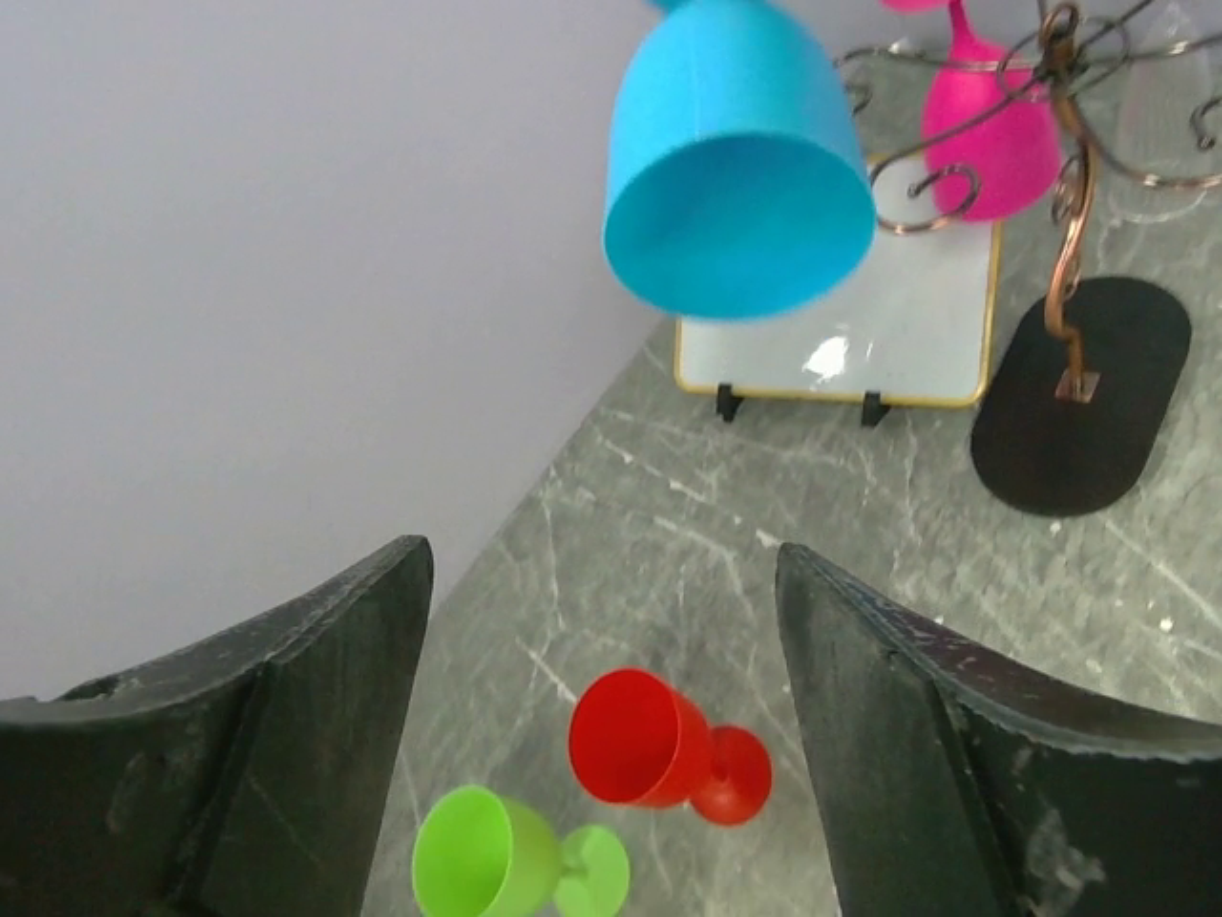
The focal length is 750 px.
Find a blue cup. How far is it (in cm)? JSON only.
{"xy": [739, 201], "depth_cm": 22.9}
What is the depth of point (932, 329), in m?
0.629
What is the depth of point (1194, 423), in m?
0.544
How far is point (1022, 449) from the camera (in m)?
0.585
